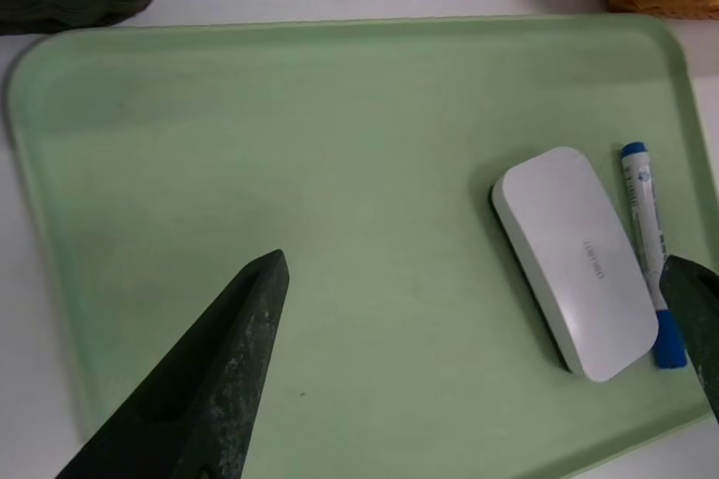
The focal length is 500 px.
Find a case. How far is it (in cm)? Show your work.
Pixel: (574, 262)
Edges: (531, 158), (626, 366)
Span in the image = sqrt((626 - 531)^2 + (366 - 158)^2) = 229 px
Physical span: about 12.9 cm
Depth = focal length * physical span / span in the image = 500 * 12.9 / 229 = 28.2 cm
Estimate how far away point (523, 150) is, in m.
0.303
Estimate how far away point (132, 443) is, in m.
0.070
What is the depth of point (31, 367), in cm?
21.3
